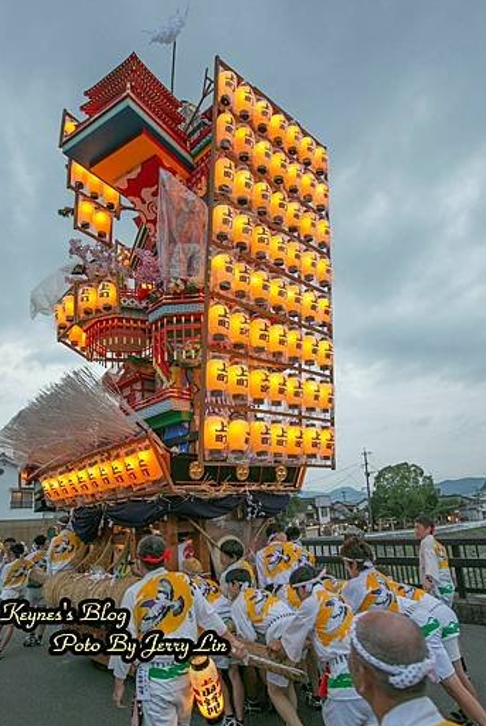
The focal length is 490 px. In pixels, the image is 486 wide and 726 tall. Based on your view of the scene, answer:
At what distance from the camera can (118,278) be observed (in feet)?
40.0

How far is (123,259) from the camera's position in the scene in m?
14.1

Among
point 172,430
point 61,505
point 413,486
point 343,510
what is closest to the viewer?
point 172,430

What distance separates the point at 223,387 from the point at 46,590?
528cm

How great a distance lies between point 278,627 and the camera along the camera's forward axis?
448 centimetres

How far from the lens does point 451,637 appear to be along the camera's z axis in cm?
462

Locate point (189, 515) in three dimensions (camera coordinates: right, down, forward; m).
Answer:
(-1.02, 2.88, 9.09)

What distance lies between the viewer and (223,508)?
9422 millimetres

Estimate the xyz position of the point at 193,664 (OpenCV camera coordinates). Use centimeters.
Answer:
(-43, 258, 408)

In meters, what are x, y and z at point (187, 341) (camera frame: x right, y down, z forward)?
(-1.19, -0.45, 10.56)

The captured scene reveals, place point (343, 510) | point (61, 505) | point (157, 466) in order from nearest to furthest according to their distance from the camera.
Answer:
point (157, 466) → point (61, 505) → point (343, 510)

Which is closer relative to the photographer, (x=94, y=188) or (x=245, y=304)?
(x=245, y=304)

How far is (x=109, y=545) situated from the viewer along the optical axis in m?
10.5

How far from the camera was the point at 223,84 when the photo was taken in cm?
1157

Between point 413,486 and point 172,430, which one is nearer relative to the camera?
point 172,430

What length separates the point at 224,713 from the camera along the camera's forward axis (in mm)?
5192

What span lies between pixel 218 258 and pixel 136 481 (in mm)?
4699

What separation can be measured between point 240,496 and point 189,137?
9.87 m

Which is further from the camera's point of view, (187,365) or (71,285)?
(71,285)

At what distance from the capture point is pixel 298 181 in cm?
1272

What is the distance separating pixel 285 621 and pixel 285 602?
83 cm

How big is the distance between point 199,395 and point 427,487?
144ft

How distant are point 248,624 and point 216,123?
1014 centimetres
